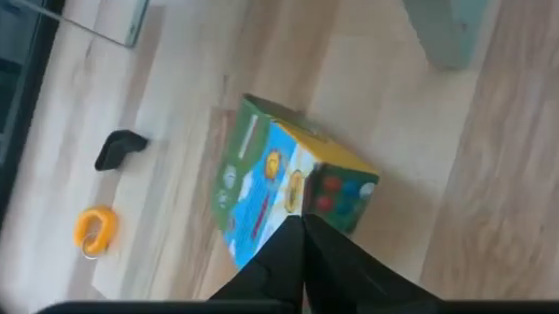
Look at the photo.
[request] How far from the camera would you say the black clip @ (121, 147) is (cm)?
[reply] Approximately 30.2 cm.
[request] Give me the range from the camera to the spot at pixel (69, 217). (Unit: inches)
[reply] Estimated at 13.9 in.
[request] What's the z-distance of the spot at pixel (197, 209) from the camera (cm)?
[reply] It's about 25.6 cm away.
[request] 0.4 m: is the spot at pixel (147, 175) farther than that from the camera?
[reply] No.
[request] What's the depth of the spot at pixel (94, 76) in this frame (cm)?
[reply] It's 37.3 cm away.
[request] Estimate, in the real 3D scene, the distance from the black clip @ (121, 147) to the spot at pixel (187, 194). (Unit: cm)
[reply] I'd say 8.7 cm.
